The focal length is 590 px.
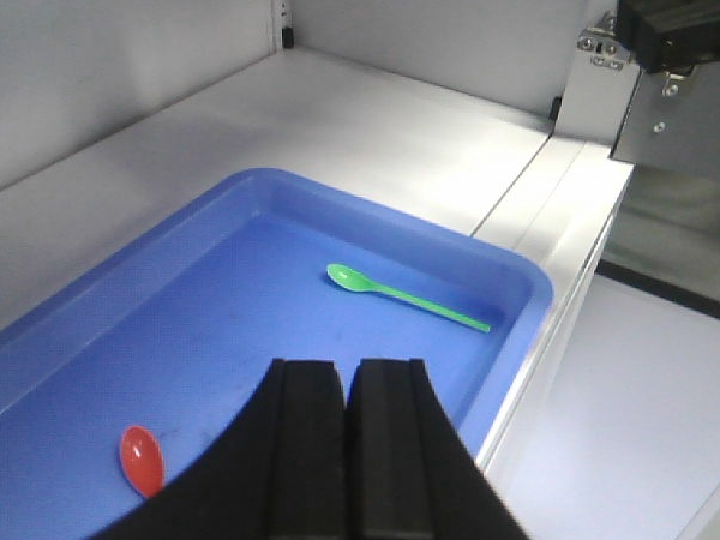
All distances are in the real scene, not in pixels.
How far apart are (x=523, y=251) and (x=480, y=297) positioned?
0.071m

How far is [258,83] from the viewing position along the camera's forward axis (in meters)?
0.668

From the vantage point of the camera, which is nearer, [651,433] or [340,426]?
[340,426]

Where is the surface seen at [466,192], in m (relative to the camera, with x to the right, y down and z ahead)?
(0.092, -0.067, 0.513)

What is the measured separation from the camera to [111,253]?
44.1 cm

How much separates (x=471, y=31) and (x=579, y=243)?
28.4 cm

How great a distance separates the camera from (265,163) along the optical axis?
0.542m

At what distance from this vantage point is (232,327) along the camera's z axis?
381 millimetres

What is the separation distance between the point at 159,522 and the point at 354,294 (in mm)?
338

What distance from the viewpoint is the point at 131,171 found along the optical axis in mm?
526

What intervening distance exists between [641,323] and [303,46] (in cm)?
94.7

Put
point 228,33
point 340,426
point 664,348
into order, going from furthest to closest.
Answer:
1. point 664,348
2. point 228,33
3. point 340,426

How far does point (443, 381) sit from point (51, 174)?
1.283 feet

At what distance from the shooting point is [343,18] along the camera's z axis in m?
0.692

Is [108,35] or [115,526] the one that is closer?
[115,526]

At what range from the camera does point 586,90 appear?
0.561m

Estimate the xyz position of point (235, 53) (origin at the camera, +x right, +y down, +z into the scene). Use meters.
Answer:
(-0.145, -0.253, 0.683)

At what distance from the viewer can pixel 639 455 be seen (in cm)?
103.9

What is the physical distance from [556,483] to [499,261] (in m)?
0.812

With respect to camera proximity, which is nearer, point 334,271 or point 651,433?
point 334,271

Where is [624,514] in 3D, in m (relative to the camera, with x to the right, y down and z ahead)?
(0.449, 0.414, 1.036)

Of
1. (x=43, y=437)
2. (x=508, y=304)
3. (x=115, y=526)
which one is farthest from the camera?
(x=508, y=304)

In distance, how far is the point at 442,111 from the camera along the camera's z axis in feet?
2.065
